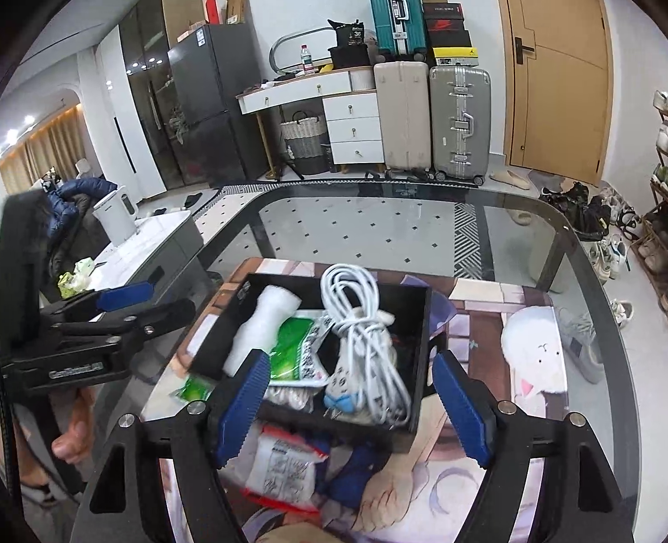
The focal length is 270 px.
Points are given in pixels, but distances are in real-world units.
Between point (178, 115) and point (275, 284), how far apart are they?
251.4cm

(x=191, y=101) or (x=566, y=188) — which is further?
(x=191, y=101)

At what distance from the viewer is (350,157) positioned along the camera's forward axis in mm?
1656

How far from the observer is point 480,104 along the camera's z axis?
42.26 inches

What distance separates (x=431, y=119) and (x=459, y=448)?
62.18 inches

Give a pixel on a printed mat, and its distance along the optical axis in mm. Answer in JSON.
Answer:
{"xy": [491, 316], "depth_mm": 251}

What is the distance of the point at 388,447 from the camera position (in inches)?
6.28

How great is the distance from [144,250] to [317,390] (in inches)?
35.37

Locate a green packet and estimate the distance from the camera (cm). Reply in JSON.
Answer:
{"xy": [291, 351], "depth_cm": 22.4}

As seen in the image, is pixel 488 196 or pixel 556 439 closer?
pixel 556 439

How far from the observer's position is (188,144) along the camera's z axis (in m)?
1.998

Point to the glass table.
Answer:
[504,229]

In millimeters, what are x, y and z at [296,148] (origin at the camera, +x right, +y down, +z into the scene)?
(-286, -903, 1805)

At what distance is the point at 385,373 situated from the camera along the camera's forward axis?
0.514ft

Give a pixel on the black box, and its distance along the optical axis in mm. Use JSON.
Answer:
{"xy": [422, 333], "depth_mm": 173}

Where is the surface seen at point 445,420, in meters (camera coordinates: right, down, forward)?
(0.092, 0.124, 0.184)

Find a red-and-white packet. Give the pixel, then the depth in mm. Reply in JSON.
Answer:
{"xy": [283, 464], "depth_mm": 160}

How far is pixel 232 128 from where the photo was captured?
1.693 metres

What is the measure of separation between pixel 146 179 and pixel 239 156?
5.291 ft

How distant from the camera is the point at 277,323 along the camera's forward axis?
230mm

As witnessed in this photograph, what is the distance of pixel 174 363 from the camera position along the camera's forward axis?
0.908 ft
